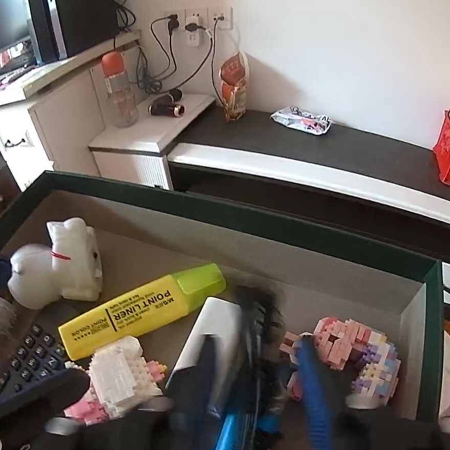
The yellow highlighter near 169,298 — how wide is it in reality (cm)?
2.5 cm

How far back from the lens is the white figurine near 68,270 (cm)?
16.2 cm

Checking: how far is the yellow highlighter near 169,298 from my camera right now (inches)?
6.7 in

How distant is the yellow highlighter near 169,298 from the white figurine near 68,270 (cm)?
6.5 cm

